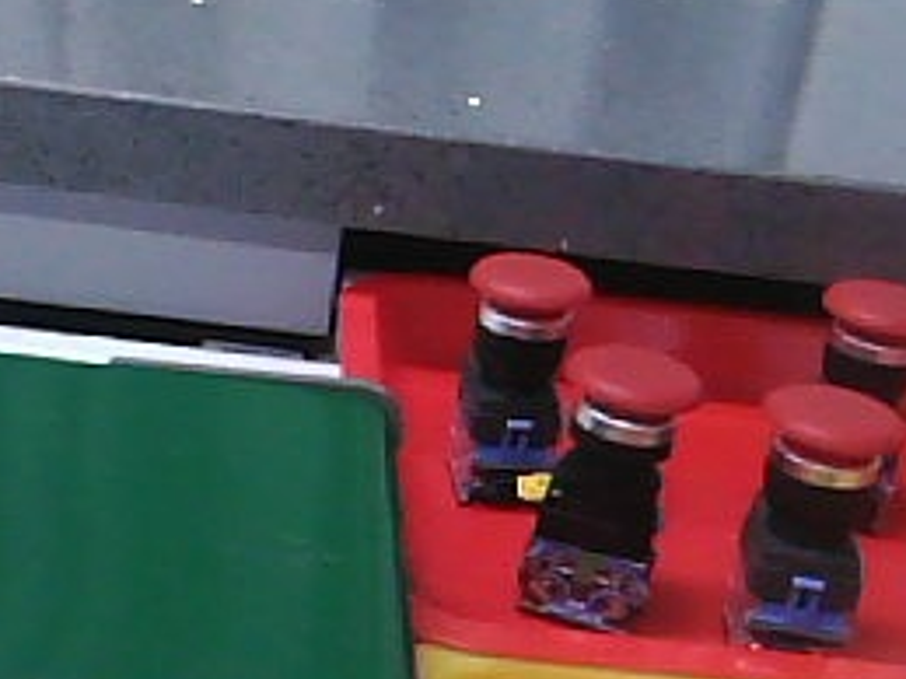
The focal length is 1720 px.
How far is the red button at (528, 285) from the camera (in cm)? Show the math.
Physical size ≈ 3.7 cm
Edge pixels: (469, 278), (591, 293)
Size in pixels = √((591 − 469)² + (293 − 278)²) = 123 px
Depth = focal length × physical size ÷ size in pixels = 1720 × 3.7 ÷ 123 = 51.7 cm
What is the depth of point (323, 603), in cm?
36.3
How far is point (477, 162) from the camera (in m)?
0.61
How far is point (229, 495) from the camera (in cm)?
40.1
